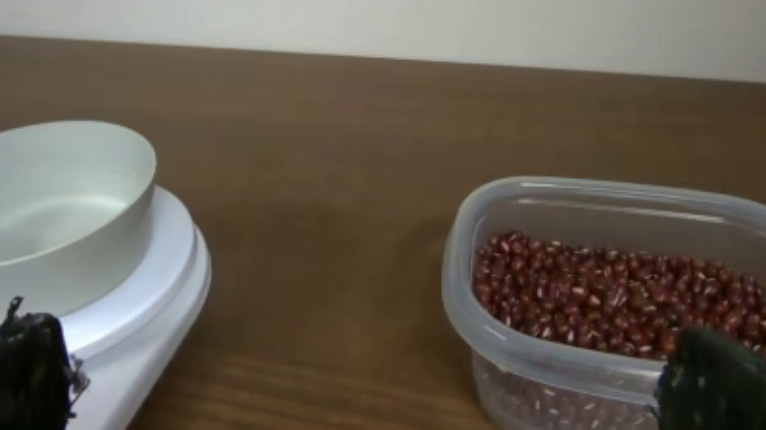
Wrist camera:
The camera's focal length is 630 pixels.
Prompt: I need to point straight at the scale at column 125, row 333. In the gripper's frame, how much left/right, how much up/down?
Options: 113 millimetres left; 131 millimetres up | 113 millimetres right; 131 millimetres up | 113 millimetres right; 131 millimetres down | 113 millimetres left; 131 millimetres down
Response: 113 millimetres left; 131 millimetres down

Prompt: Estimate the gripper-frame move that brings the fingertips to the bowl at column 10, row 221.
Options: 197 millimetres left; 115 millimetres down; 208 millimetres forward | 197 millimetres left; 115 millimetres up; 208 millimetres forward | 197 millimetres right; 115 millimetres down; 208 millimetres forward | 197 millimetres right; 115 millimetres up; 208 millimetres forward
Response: 197 millimetres left; 115 millimetres down; 208 millimetres forward

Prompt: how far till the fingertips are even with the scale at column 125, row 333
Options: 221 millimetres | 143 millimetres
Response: 143 millimetres

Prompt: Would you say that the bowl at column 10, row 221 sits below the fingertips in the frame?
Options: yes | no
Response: no

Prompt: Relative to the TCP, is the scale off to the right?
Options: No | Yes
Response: No

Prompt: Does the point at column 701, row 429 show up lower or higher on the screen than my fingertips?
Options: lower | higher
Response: lower

